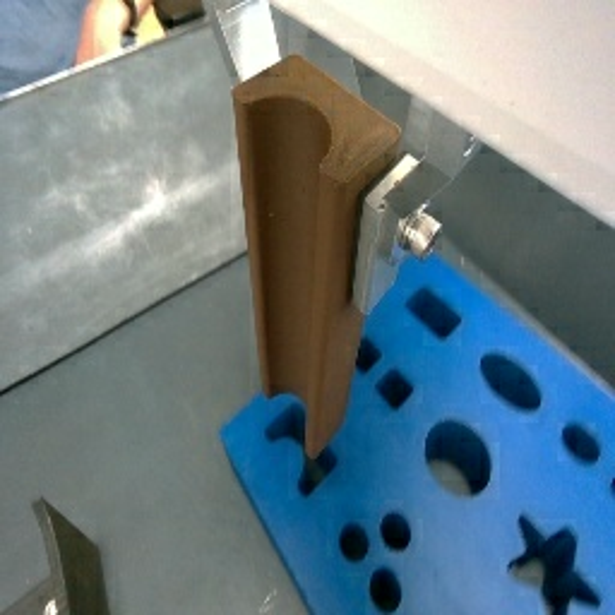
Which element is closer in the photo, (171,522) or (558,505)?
(558,505)

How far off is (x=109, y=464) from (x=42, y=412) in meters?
0.095

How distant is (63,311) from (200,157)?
7.64 inches

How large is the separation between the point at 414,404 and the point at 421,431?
0.054ft

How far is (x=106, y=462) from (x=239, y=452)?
143mm

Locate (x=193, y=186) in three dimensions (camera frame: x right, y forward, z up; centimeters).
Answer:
(-12.4, 43.3, 10.5)

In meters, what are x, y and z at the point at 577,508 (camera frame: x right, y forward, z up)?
(0.171, 0.229, -0.093)

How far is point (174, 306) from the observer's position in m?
0.418

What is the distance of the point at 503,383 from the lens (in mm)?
304

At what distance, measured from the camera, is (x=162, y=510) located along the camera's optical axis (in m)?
0.302

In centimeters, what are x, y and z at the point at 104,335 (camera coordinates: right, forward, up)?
(-21.2, 40.4, -2.3)

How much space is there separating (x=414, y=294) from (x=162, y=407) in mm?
246

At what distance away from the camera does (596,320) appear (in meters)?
0.318

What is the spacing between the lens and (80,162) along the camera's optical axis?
0.401 metres

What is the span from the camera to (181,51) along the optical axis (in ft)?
1.436

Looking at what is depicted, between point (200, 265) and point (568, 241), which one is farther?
point (200, 265)

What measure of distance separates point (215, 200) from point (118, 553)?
284 millimetres

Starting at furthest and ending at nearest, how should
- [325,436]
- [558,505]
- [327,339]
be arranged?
[558,505] → [325,436] → [327,339]

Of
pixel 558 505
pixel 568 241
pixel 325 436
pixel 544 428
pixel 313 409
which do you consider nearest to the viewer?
pixel 313 409

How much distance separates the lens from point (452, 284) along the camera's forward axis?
1.087ft

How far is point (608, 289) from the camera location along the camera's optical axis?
0.307 m

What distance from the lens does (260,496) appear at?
251 mm

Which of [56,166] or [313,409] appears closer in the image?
[313,409]
